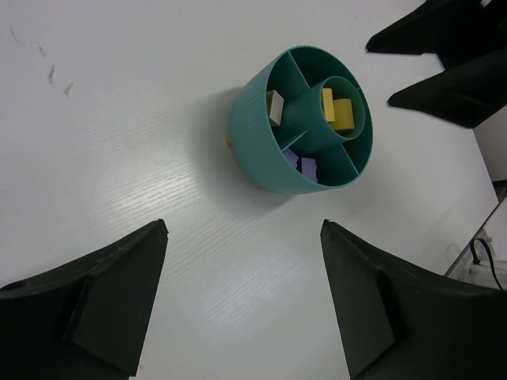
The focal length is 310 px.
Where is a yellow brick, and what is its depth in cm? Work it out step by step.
Pixel: (344, 115)
Edges: (341, 99), (341, 131)
Span in the image = 131 - 99 = 32 px
Real span ≈ 3.3 cm
Depth = focal length * real span / span in the image = 310 * 3.3 / 32 = 32.0 cm
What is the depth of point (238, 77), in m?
0.379
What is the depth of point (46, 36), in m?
0.274
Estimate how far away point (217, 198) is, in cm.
34.0
